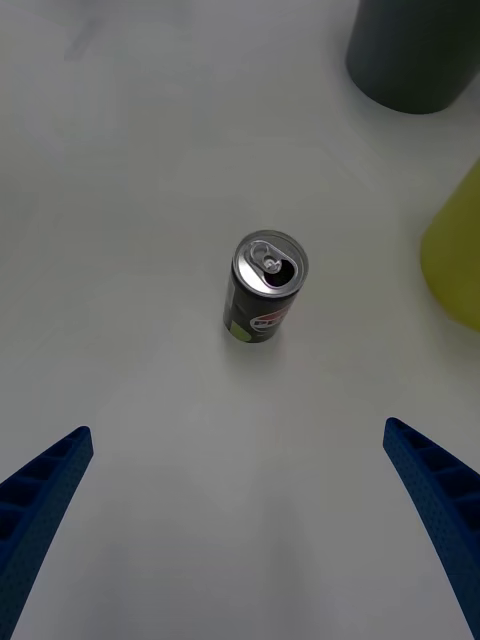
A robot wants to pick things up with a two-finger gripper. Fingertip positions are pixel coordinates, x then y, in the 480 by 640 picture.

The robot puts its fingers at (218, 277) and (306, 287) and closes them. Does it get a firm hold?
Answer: Yes

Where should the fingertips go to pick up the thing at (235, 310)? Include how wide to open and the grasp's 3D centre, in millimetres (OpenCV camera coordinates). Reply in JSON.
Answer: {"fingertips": [[216, 263], [308, 302]], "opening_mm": 73, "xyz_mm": [20, -29, 292]}

